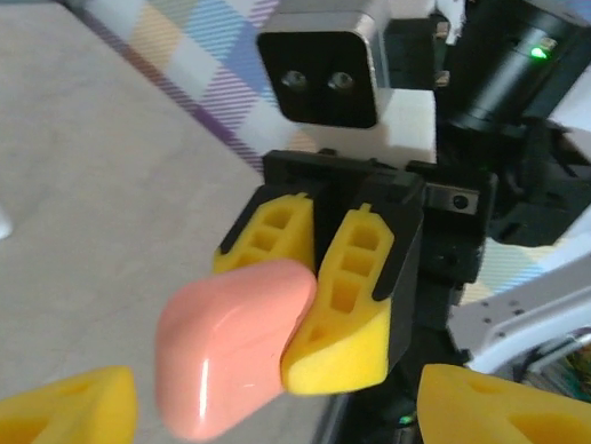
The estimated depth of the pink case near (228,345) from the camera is 11cm.
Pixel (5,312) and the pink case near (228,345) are 35cm apart.
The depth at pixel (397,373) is 50cm.
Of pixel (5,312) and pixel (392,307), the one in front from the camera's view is pixel (392,307).
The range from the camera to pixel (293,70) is 16cm.
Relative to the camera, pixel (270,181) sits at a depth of 20cm.
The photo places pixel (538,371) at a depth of 78cm.
